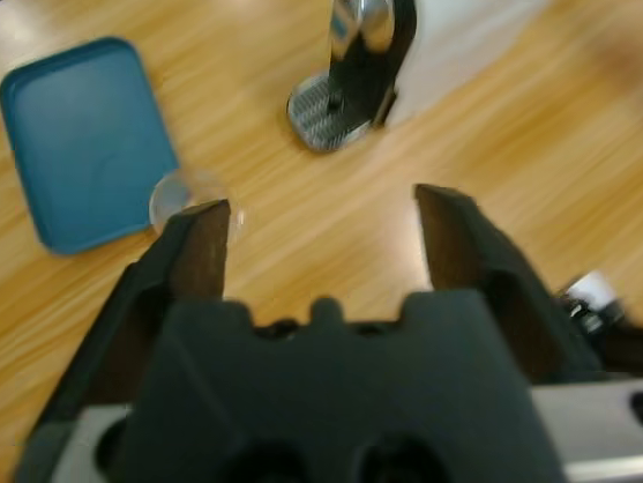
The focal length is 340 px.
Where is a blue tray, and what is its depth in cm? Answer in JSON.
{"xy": [94, 153], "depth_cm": 39.6}
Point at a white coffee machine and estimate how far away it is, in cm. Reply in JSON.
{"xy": [432, 2], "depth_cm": 21.7}
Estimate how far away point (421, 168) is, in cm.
41.1
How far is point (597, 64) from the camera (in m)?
0.44
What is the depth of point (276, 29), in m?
0.43
